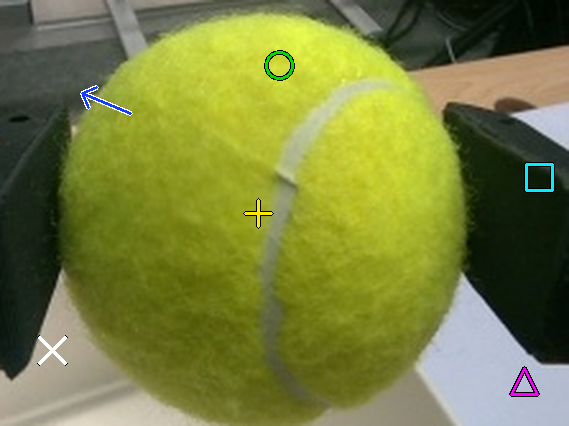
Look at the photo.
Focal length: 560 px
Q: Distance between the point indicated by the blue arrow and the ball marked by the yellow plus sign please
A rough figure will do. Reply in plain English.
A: Approximately 1.53 m.
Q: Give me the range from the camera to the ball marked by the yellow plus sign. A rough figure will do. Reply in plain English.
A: Estimated at 0.08 m.
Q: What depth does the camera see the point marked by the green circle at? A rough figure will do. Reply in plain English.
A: I'd estimate 0.08 m.
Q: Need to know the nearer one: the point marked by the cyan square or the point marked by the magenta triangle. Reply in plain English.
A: The point marked by the cyan square.
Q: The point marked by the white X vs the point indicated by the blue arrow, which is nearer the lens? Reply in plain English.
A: Closer: the point marked by the white X
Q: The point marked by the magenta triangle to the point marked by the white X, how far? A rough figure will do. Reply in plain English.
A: Straight line: 0.26 m.
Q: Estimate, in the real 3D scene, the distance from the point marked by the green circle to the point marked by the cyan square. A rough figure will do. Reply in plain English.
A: Best guess: 0.04 m.
